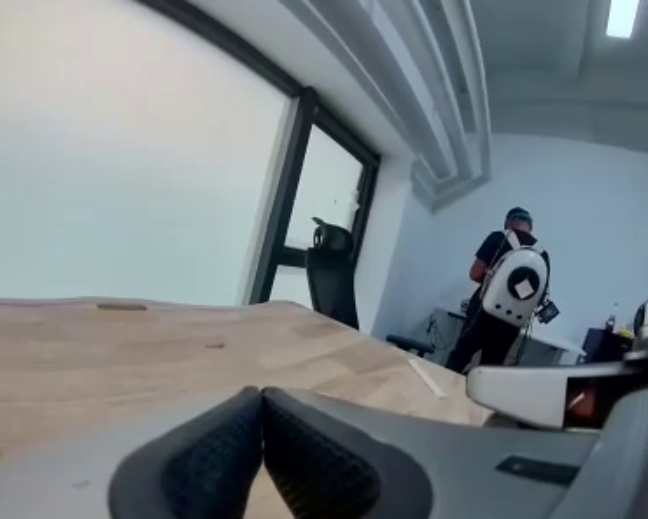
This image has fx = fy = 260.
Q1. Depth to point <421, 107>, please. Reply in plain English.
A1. About 1.58 metres from the camera.

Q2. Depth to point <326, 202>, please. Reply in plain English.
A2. About 1.65 metres from the camera.

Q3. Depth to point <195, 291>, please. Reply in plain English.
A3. About 1.05 metres from the camera.

